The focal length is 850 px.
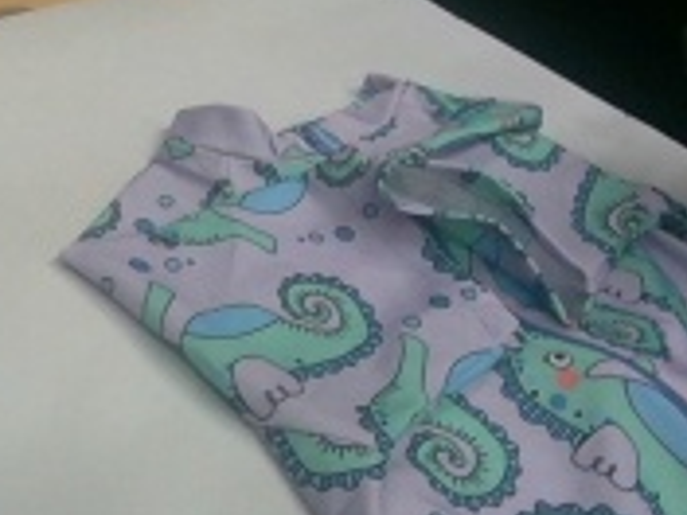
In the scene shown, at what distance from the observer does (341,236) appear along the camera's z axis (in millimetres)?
362

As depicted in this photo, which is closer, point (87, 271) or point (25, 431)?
point (25, 431)

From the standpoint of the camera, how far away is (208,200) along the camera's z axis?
35.6 centimetres

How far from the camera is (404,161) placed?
376 millimetres

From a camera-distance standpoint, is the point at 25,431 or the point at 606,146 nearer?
the point at 25,431

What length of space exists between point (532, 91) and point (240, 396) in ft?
1.046

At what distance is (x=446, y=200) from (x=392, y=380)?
8.5cm

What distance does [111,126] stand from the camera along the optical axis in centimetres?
38.3

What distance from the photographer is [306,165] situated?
38.4cm

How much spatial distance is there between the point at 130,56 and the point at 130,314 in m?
0.183

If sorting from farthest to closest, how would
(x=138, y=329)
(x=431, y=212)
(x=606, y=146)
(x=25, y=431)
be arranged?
(x=606, y=146) → (x=431, y=212) → (x=138, y=329) → (x=25, y=431)

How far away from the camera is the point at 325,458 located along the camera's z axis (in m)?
0.275

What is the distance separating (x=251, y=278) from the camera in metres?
0.326

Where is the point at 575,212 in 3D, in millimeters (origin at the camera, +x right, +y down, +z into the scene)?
(107, -22, 421)

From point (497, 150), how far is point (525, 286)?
0.283 feet

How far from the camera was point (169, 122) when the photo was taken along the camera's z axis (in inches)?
15.74

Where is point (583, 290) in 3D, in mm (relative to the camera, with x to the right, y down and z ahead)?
(93, 12, 357)

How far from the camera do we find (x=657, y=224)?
42.8 cm

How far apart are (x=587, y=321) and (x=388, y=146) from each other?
119 mm

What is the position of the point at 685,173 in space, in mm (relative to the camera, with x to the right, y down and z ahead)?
(185, -48, 500)

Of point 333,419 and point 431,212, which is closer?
point 333,419

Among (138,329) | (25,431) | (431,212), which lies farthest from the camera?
(431,212)

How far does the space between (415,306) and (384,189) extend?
4.9cm
